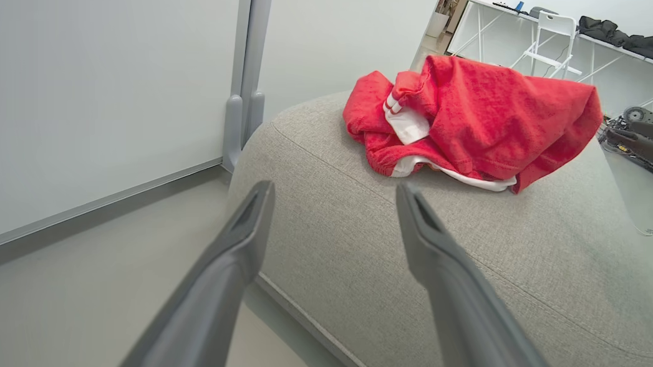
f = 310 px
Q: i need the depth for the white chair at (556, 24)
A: ~209.7 centimetres
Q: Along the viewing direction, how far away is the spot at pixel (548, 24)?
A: ~213.4 centimetres
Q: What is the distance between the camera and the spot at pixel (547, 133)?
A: ~30.5 centimetres
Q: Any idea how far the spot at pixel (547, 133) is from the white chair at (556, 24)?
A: ~255.1 centimetres
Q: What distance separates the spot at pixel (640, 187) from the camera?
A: ~157.6 centimetres
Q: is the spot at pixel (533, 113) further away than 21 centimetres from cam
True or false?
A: True
